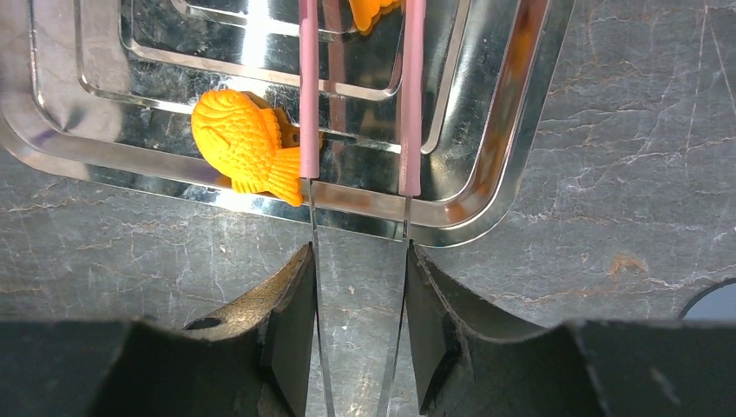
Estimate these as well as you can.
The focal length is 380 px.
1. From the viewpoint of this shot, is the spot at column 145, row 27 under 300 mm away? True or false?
true
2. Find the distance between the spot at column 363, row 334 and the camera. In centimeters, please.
21.2
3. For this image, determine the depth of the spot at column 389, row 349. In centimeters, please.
21.4
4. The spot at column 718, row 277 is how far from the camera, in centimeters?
19.3
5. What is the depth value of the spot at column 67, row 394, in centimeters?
3.1
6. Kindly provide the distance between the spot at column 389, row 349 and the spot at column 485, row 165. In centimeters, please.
11.6
